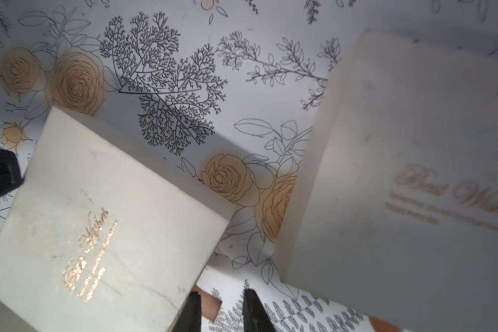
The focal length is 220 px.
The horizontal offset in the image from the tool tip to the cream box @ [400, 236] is 6.4 cm right.
